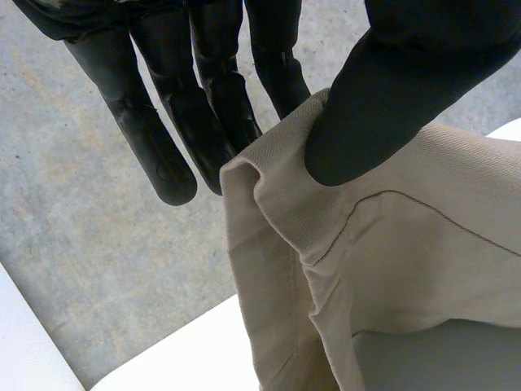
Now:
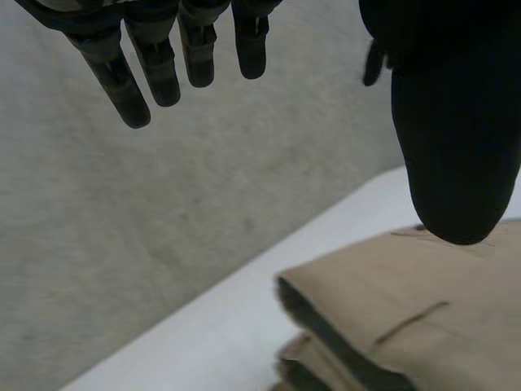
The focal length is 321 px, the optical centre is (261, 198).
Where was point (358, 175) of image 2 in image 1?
[482, 124]
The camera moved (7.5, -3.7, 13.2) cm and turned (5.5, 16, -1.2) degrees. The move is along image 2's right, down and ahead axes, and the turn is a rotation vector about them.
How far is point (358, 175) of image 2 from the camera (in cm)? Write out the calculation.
In image 1: (482, 124)
Lens distortion: small
Corrected for the turn = (482, 124) rotated by (-5.5, -16, 1.2) degrees = (367, 167)
Disparity in x = 367 - 358 = 9 px, too small to triangulate
Depth by eye ≈ 85.2 cm
